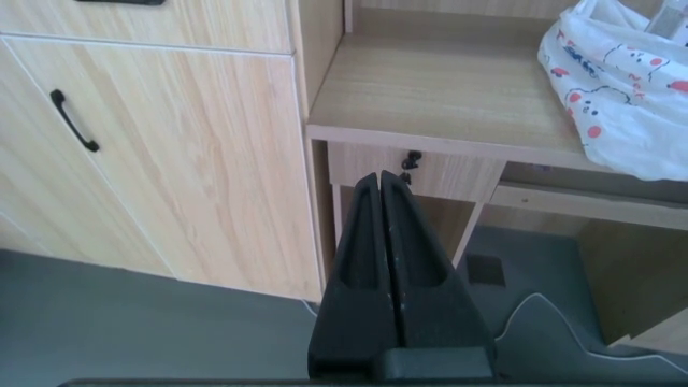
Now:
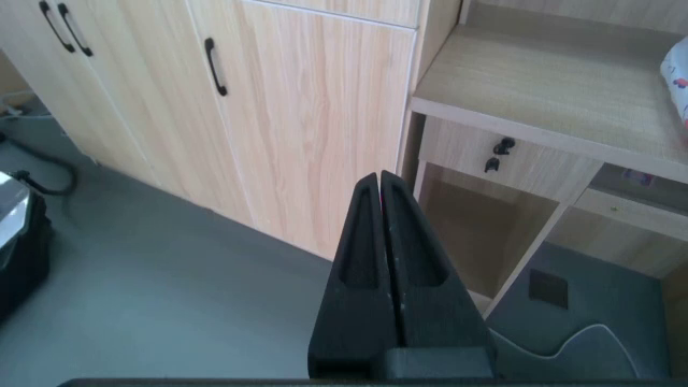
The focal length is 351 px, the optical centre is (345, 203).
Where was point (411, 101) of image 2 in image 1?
[306, 129]
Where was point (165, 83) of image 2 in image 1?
[17, 146]
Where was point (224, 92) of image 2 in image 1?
[94, 148]
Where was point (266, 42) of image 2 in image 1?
[127, 87]
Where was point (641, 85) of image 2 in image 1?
[525, 75]
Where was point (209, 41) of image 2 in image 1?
[56, 93]
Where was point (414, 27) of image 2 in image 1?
[289, 52]
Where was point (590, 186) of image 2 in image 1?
[500, 183]
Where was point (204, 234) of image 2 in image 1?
[120, 298]
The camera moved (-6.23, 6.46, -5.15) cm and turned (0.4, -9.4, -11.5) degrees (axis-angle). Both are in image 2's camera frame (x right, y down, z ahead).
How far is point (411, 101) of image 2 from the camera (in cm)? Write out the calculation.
Same point in image 1: (306, 129)
Lens distortion: small
With the camera's turn undone = (306, 129) rotated by (-0.4, 9.4, 11.5) degrees = (379, 131)
Disparity in x = 379 - 411 = -32 px
Pixels from centre = 379 - 345 = 34 px
Depth = (focal length * move right - pixels from centre * move ahead) / disparity = (351 * (-6.23) - 34 * (-5.15)) / (-32) = (-2186.73 - (-175.1)) / (-32) = -2011.63 / (-32) = 62.9 cm
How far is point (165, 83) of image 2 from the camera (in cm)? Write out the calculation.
Same point in image 1: (17, 146)
Lens distortion: small
With the camera's turn undone = (17, 146) rotated by (-0.4, 9.4, 11.5) degrees = (126, 104)
Disparity in x = 126 - 165 = -39 px
Pixels from centre = 126 - 345 = -219 px
Depth = (focal length * move right - pixels from centre * move ahead) / disparity = (351 * (-6.23) - (-219) * (-5.15)) / (-39) = (-2186.73 - 1127.85) / (-39) = -3314.58 / (-39) = 85.0 cm
